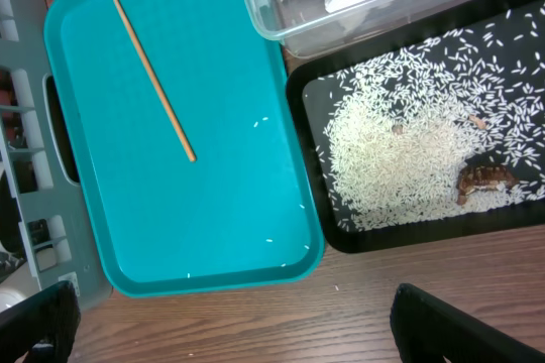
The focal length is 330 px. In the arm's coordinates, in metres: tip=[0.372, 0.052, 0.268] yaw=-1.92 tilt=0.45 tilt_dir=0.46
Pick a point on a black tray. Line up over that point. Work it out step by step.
Black tray: pixel (531, 213)
Where the gripper would land: (317, 184)
Offset right in the picture ≈ 0.181 m
Offset up in the picture ≈ -0.015 m
Picture right, in the arm's axes = (cos(yaw), sin(yaw)) = (cos(-1.92), sin(-1.92)) = (-0.342, -0.940)
Picture up, in the arm's axes = (-sin(yaw), cos(yaw)) = (0.940, -0.342)
Move = offset right · picture right + offset up · picture up = 0.181 · (-0.342, -0.940) + (-0.015) · (0.940, -0.342) = (-0.076, -0.165) m
Goal = tip + move = (0.372, 0.052) + (-0.076, -0.165) = (0.296, -0.113) m
Distance to move = √((-0.076)² + (-0.165)²) = 0.182 m
Lined up to begin with (within 0.02 m)? 0.182 ≥ 0.02, so no
